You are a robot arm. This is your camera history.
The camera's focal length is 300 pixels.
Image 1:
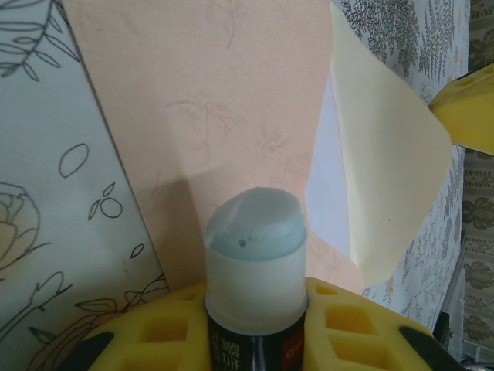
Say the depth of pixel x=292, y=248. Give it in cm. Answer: ~6.0 cm.
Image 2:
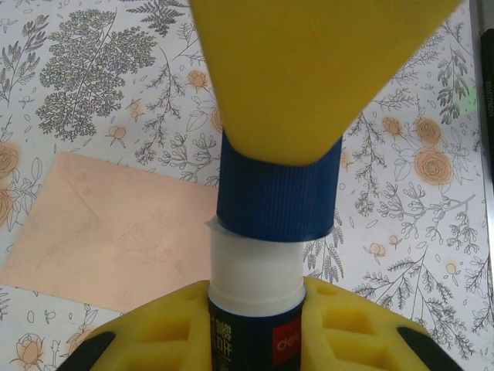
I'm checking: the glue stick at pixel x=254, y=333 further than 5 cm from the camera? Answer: Yep.
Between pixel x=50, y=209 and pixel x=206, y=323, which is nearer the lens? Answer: Pixel x=206, y=323.
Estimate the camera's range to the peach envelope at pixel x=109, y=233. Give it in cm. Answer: ~24.0 cm.
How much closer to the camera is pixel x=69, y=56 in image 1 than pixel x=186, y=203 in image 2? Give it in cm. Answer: 19.2 cm.
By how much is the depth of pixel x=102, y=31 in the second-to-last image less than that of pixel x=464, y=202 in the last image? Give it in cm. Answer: 21.6 cm.
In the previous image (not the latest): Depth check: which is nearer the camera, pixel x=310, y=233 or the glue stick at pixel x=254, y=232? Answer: The glue stick at pixel x=254, y=232.
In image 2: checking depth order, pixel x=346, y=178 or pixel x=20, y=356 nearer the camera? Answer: Pixel x=20, y=356.
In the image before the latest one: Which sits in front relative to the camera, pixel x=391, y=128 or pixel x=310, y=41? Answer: Pixel x=310, y=41.
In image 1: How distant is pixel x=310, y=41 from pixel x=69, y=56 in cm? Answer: ~9.6 cm.
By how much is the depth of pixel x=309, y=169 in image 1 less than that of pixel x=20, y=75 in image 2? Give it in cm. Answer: 15.1 cm.
